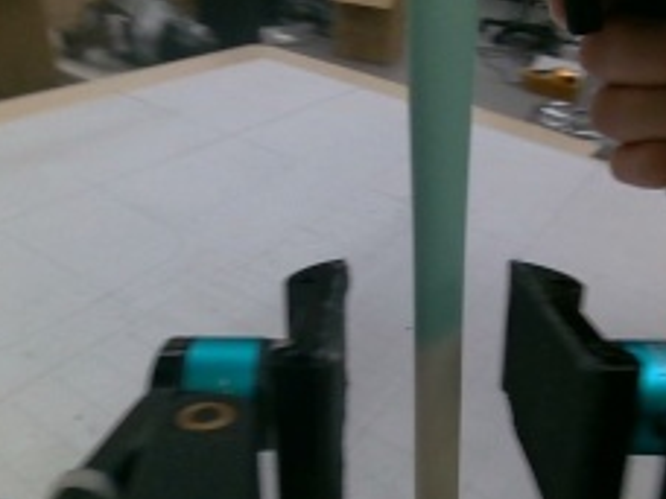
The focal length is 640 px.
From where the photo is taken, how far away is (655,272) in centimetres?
39.9

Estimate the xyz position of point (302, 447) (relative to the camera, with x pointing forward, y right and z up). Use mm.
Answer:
(80, -4, -25)

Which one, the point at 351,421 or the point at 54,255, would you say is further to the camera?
the point at 54,255

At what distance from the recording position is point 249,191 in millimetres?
440

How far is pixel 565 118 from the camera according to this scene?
7.732 ft

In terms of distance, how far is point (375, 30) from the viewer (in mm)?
3064

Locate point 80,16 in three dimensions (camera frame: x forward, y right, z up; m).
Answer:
(2.681, -1.023, 0.947)

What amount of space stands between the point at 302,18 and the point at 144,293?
11.642ft

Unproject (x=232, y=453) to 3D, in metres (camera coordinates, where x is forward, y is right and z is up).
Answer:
(0.063, -0.010, -0.021)

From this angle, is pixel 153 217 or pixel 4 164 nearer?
pixel 153 217

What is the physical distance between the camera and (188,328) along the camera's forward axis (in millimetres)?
311

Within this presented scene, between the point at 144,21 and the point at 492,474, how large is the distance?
2.582 m

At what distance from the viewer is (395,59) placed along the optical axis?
10.122ft

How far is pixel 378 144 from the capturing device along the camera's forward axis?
1.755ft

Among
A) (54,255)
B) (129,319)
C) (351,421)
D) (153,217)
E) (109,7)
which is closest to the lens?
(351,421)

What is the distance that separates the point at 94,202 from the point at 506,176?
306 millimetres

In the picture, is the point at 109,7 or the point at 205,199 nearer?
the point at 205,199

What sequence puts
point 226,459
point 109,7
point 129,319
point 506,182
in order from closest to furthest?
point 226,459
point 129,319
point 506,182
point 109,7

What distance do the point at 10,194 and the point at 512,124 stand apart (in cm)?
44.2

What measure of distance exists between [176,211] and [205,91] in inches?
9.18

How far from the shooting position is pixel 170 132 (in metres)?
0.515

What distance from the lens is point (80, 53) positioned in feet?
8.390

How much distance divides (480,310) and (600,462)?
27.4cm
